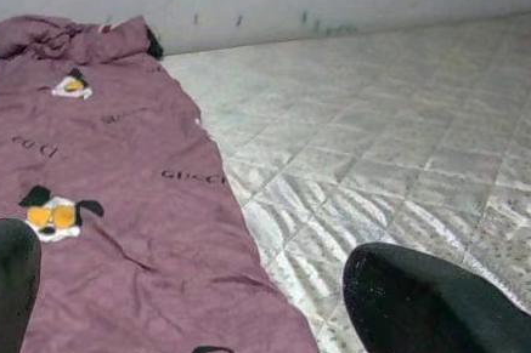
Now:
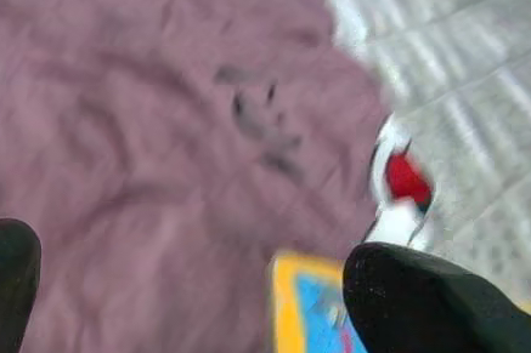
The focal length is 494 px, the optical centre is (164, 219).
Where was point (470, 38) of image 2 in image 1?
[356, 210]
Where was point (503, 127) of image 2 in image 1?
hidden
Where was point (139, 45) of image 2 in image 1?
[132, 351]
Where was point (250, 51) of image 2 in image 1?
[207, 313]
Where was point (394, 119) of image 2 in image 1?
out of view
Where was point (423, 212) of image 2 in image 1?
out of view
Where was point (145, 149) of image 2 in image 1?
out of view
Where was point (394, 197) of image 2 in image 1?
out of view
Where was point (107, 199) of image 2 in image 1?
out of view
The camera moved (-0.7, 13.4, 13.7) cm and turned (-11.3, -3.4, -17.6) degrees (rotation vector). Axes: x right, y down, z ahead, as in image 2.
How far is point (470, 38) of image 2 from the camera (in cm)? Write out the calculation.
In image 1: (356, 210)
Lens distortion: small
Corrected for the turn = (356, 210) rotated by (11.3, 3.4, 17.6) degrees = (401, 177)
Shift in y = 177 - 38 = 139 px
Pixels from centre = 177 - 219 = -42 px
Depth = (focal length × move down - pixels from centre × move ahead) / shift = (494 × 13.4 - (-42) × 13.7) / 139 = (6619.6 - (-575.4)) / 139 = 7195 / 139 = 51.8 cm
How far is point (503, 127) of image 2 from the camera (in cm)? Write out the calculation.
In image 1: hidden, so can't triangulate
Estimated depth ≈ 39.2 cm
